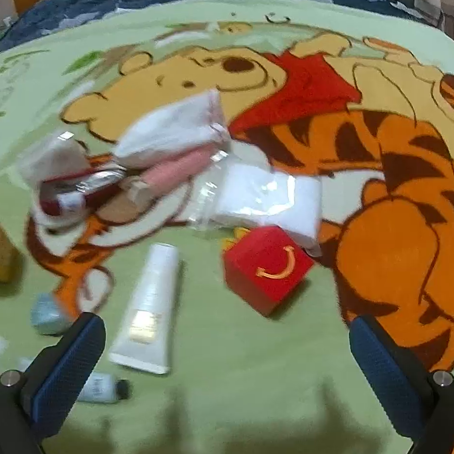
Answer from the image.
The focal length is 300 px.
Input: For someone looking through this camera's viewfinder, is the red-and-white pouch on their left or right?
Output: left
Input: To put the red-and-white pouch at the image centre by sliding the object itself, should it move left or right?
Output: right
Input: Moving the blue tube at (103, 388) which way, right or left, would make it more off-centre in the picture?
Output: left
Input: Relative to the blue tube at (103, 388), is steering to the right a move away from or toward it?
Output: away from
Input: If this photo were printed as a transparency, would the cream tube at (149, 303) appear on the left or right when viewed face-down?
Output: right
